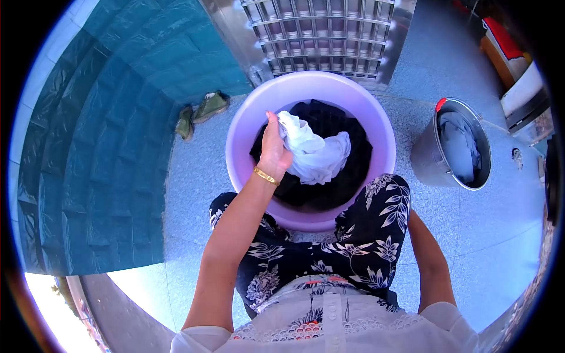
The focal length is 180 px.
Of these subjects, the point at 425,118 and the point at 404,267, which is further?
the point at 425,118

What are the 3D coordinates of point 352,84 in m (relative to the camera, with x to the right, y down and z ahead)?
(0.242, -0.338, 0.547)

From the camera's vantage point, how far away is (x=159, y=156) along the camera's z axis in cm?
77.9

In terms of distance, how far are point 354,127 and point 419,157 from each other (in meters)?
0.310

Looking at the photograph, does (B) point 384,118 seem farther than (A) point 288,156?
Yes

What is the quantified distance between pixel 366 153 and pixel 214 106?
742 millimetres

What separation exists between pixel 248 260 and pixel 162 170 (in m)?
0.763

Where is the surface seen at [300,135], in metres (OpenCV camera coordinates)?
(0.030, -0.083, 0.332)

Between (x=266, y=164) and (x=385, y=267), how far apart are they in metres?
0.323

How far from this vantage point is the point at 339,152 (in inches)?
23.24

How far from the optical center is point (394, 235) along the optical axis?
0.943 feet

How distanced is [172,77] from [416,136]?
3.848 ft

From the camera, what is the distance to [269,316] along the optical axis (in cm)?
22.1

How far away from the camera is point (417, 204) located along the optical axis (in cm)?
60.9

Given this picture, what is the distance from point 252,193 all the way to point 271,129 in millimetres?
124

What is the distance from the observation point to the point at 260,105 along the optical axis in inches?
24.87

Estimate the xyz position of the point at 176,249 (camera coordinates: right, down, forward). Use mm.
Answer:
(-568, 367, 776)

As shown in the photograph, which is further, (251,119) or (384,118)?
(251,119)

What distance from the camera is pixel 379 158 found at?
1.791ft

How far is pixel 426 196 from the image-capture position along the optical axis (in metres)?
0.602

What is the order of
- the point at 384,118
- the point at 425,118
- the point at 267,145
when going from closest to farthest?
the point at 267,145 → the point at 384,118 → the point at 425,118

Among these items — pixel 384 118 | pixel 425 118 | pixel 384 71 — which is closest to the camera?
pixel 384 118

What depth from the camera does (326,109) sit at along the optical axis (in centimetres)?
69.3
